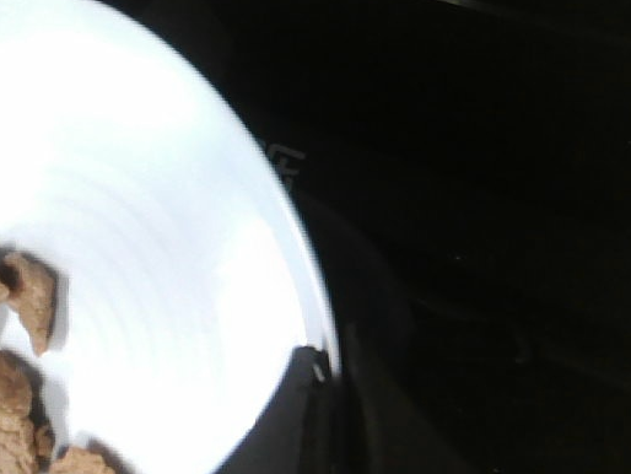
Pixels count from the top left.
> What's the camera depth reading for the plate at pixel x=122, y=190?
Roughly 14.4 cm.
> Let me know the depth of the point at x=491, y=427.
Roughly 17.8 cm.
> What distance separates the point at x=59, y=408 from the camera?
The depth is 16.0 cm.
> Distance of the point at x=102, y=233 relative to the point at x=560, y=183?
They're about 13.3 cm apart.
> please estimate depth for the point at x=394, y=46
Looks like 20.3 cm.
> What's the camera depth reading for the point at x=366, y=369?
The camera is 10.0 cm from the point at x=366, y=369.
> Please compute the straight-line distance between the point at x=491, y=427 and the plate at pixel x=122, y=190.
Close to 12.2 cm.
